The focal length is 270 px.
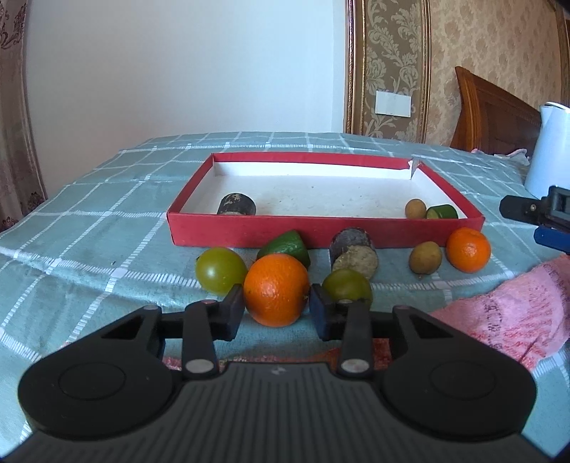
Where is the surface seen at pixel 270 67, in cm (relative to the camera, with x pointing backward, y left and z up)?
(-80.6, 2.4, 54.9)

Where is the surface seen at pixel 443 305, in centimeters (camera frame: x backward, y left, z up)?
(-16.2, -12.2, -5.8)

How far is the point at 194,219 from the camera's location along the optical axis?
8.23 inches

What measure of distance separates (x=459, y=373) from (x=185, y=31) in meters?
1.00

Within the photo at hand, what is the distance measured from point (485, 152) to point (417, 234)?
4.008 feet

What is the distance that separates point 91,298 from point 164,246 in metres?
0.09

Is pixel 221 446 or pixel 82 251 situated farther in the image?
pixel 82 251

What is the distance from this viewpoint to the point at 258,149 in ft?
1.72

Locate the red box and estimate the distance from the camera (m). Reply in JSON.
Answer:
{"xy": [321, 233], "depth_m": 0.213}

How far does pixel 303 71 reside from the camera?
83.5cm

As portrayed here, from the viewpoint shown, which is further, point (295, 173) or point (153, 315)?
point (295, 173)

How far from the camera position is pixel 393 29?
0.72 meters

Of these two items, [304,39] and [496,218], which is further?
[304,39]

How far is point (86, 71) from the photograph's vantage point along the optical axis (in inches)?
24.94

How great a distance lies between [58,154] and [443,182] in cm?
116.5

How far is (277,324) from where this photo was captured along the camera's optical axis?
137 mm

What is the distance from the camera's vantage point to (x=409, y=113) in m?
0.90

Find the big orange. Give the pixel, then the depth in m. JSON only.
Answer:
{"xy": [275, 289], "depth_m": 0.131}

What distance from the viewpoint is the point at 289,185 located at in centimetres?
34.2
